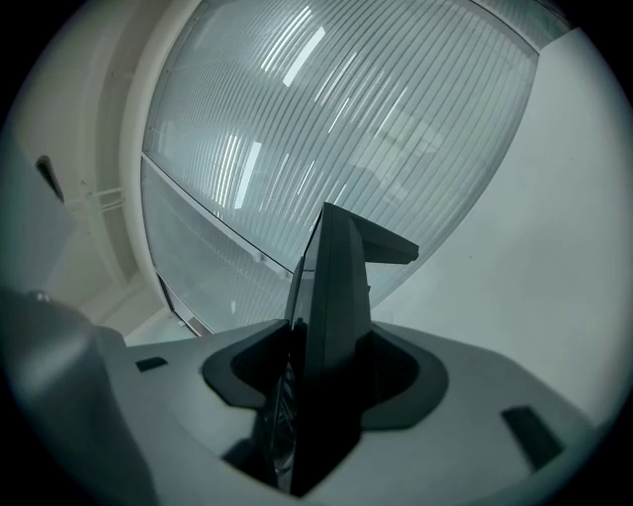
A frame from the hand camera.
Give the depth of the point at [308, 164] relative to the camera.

316 mm

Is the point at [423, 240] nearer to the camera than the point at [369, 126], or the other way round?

the point at [369, 126]

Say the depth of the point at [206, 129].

342 mm

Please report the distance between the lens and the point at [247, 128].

312 mm

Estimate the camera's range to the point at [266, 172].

351 mm

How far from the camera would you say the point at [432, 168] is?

239 mm

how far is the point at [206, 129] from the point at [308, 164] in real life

402 mm

